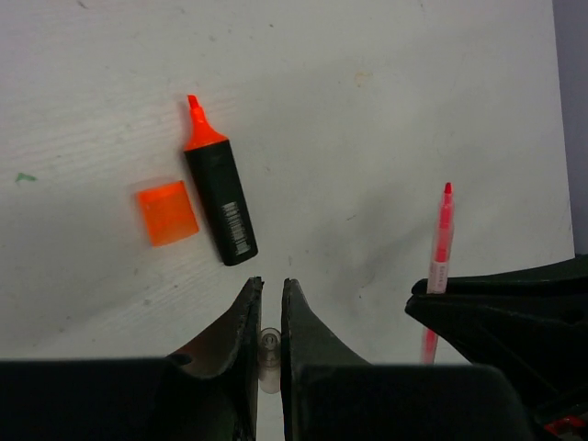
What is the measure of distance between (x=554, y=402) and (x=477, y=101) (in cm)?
29.4

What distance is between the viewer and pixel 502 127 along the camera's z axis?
0.399 metres

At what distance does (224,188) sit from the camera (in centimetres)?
20.7

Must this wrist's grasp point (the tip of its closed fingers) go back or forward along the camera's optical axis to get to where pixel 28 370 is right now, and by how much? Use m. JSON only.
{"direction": "back", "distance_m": 0.116}

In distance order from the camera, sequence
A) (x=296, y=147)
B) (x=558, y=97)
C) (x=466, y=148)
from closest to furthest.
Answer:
(x=296, y=147)
(x=466, y=148)
(x=558, y=97)

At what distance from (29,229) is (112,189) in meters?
0.041

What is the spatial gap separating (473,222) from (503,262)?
0.088 m

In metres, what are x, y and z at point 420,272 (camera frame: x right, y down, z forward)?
(0.113, 0.046, 0.337)

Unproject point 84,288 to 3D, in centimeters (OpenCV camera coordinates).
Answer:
(-11.2, 3.3, 18.4)

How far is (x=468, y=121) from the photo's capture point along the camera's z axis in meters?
0.361

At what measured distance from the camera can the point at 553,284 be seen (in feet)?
0.581

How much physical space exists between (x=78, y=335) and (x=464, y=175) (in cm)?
35.3

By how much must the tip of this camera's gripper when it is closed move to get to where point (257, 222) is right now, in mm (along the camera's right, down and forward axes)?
(-20, -25, 89)

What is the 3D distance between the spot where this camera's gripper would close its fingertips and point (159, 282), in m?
0.092

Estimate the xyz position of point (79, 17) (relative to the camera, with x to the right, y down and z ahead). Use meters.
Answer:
(-0.108, -0.100, 0.173)

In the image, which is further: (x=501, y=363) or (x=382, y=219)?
(x=382, y=219)

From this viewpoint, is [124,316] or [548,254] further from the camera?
[548,254]

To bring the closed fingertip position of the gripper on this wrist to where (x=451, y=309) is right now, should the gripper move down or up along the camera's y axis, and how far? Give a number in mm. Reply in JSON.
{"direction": "down", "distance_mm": 23}

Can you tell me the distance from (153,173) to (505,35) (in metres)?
0.404

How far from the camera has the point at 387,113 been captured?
0.295 m

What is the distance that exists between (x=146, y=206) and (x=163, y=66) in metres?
0.078

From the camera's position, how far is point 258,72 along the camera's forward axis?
22.8 cm

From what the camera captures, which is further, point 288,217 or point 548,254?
point 548,254

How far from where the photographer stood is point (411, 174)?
1.043 ft

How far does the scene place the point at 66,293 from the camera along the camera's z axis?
0.590 ft

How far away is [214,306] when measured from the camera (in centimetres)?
22.5

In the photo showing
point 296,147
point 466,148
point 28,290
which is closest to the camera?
point 28,290
